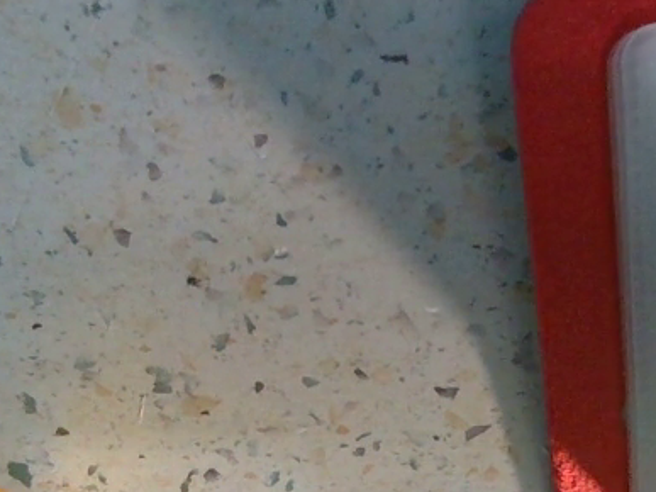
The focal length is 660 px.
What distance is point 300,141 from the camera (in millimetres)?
82

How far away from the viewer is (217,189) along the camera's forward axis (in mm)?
84

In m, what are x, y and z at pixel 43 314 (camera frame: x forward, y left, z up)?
(0.089, 0.039, -0.009)

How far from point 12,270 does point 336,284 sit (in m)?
0.043

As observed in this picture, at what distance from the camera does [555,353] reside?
0.277 feet

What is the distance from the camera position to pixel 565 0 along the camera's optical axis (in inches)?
2.92

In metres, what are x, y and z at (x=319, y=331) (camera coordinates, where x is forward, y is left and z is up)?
(0.088, 0.001, -0.012)

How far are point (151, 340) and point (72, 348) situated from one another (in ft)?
0.037

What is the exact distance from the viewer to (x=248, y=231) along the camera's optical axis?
85 mm

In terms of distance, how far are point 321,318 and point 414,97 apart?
0.031 metres

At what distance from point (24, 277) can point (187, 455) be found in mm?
33

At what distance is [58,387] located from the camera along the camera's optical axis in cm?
9.2

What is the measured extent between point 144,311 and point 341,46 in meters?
0.043

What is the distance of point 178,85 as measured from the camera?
8.1 centimetres

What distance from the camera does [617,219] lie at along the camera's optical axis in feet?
0.261

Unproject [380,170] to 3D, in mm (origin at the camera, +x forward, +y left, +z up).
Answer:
(83, -7, 9)

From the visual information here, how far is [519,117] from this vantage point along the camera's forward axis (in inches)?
3.05

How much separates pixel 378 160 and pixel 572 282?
28mm
